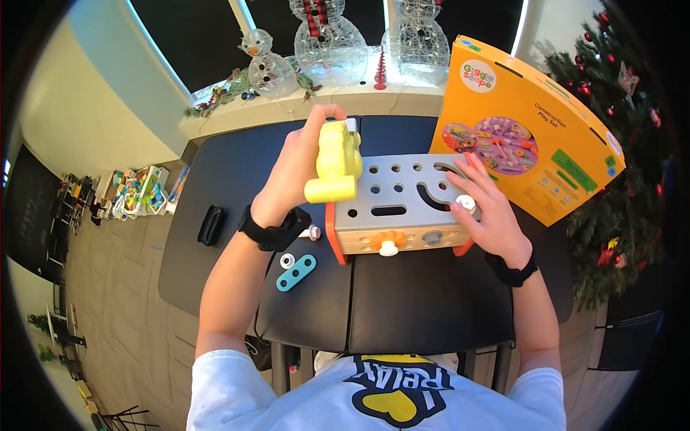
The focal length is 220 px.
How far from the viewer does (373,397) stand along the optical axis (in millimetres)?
220

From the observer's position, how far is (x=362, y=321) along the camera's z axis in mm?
390

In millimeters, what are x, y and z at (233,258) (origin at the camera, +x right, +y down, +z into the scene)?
(-140, 63, 258)

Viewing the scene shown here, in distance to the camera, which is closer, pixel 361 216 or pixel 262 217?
pixel 262 217

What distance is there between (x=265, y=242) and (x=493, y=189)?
1.082ft

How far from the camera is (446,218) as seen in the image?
290 mm

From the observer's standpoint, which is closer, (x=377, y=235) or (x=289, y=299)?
(x=377, y=235)

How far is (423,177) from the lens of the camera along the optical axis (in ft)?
1.061

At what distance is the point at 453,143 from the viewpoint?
43.8 centimetres

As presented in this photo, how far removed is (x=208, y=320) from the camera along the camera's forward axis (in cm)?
24.8

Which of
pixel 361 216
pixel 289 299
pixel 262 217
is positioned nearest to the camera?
pixel 262 217

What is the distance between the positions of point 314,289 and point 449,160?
1.180 feet

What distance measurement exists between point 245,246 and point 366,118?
0.509 m

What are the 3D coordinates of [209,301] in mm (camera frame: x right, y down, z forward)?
(-189, 130, 255)

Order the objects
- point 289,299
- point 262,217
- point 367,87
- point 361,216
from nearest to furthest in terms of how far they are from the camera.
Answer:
point 262,217 < point 361,216 < point 289,299 < point 367,87

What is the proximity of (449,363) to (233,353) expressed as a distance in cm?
46.3

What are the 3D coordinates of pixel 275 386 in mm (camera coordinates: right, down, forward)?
(-157, 420, 386)

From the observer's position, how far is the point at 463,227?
10.95 inches

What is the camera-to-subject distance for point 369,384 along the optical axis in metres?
0.253

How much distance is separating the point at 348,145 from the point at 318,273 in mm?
312

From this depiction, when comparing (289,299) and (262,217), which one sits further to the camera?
(289,299)

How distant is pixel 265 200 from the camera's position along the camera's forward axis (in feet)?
0.829

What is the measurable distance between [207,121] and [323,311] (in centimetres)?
168.5
